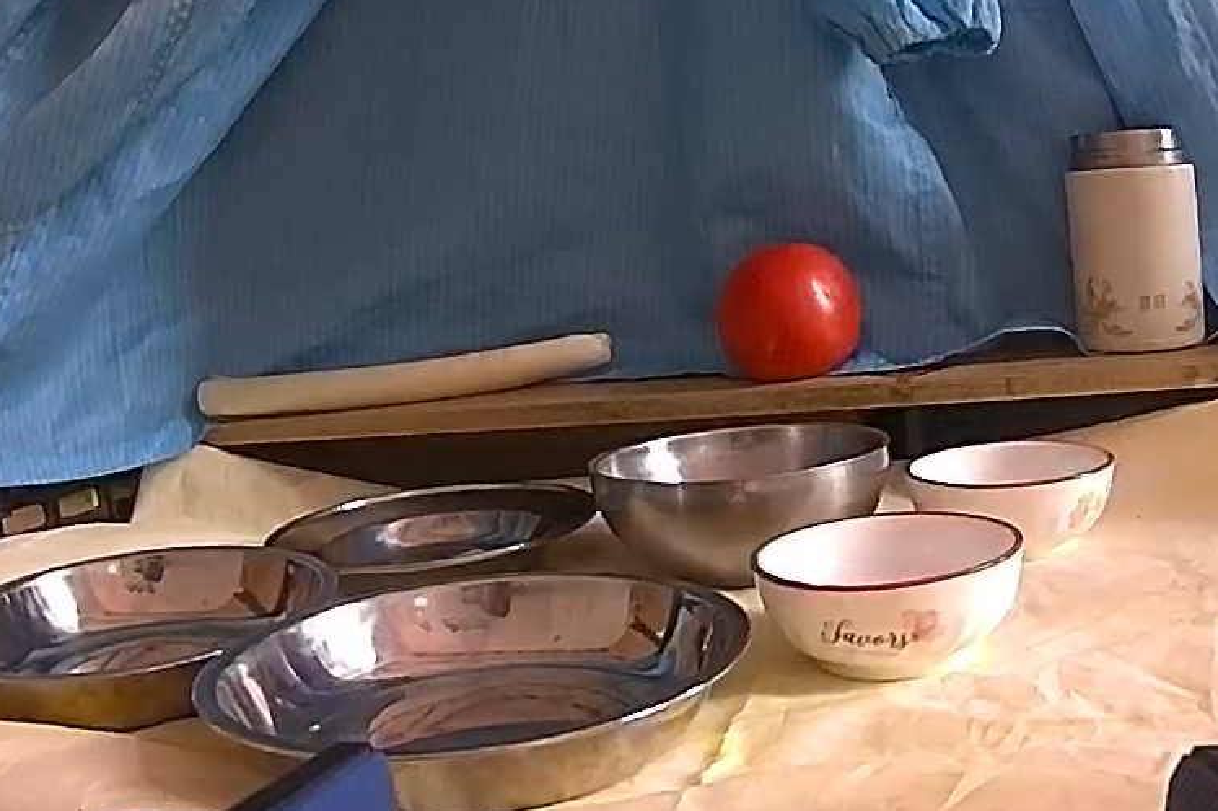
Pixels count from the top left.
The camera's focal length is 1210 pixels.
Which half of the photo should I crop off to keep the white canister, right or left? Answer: Left.
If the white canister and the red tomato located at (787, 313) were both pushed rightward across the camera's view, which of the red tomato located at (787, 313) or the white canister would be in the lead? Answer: The white canister.
